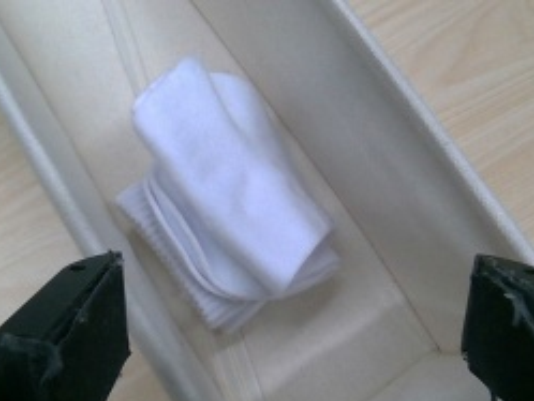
I'm curious how wide the white cloth at x=228, y=219 is. I need it in centimeters. No need to be exact. I'd estimate 7 centimetres.
